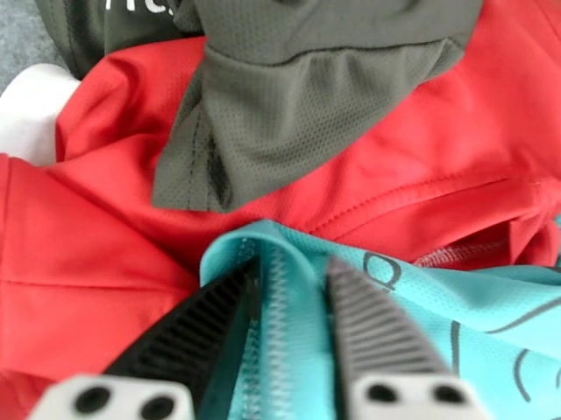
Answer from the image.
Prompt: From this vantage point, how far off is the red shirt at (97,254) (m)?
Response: 0.134 m

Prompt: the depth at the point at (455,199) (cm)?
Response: 15.6 cm

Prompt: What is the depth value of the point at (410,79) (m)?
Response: 0.138 m

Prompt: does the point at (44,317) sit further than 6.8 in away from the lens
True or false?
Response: false

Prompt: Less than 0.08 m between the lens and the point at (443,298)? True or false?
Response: false

